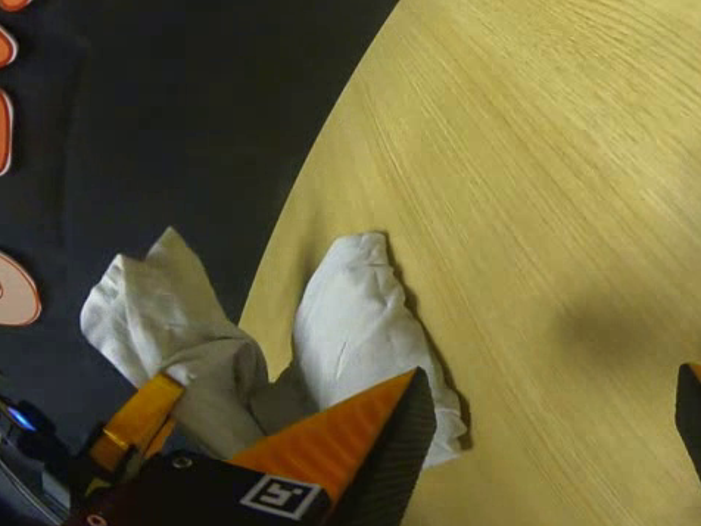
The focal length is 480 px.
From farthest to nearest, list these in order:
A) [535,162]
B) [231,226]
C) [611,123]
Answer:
[231,226], [535,162], [611,123]

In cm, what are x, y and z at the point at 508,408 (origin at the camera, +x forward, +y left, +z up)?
(26.4, -8.7, -10.3)

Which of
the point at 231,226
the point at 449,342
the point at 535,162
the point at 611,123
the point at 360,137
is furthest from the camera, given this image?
the point at 231,226

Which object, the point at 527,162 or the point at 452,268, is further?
the point at 452,268

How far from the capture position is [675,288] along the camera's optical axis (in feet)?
0.556

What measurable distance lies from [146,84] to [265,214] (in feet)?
0.954

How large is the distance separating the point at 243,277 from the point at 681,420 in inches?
28.85

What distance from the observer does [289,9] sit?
450 mm

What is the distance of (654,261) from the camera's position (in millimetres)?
180

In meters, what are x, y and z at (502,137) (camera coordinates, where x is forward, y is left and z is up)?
(0.286, -0.098, 0.093)

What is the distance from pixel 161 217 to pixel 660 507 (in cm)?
66.3

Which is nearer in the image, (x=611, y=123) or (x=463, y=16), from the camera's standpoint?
(x=611, y=123)

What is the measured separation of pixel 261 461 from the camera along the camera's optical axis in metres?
0.111

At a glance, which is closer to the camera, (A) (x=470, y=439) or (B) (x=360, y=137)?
(A) (x=470, y=439)

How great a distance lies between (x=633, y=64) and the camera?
192 millimetres

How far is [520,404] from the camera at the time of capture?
0.836 ft

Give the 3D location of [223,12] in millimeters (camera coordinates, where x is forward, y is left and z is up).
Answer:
(431, 163, 279)

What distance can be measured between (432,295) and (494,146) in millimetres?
130

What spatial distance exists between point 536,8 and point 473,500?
0.401 meters

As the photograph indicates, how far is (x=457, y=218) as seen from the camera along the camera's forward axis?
32.2 centimetres

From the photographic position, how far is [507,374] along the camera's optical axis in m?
0.267

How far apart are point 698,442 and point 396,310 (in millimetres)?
255

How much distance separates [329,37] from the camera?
0.494 m
